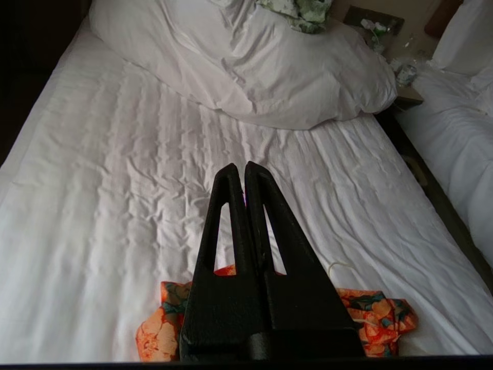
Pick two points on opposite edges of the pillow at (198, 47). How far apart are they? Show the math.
Actual size ≈ 111.8 cm
Opposite edges: (90, 19), (393, 99)
Apparent size = sqrt((393 - 90)^2 + (99 - 19)^2) = 313 px
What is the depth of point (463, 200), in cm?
141.8
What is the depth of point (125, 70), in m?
1.088
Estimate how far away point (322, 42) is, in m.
1.020
